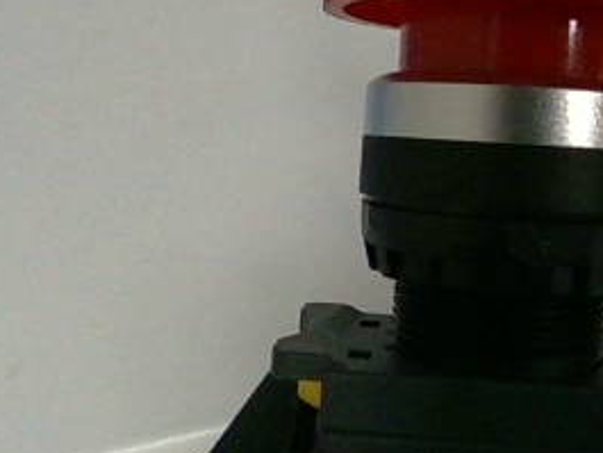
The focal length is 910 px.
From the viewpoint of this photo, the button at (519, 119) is 0.077 m away.
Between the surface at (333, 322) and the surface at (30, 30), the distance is 0.313 m.
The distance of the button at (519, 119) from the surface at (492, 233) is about 0.010 m.
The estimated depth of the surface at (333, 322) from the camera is 0.096 m.
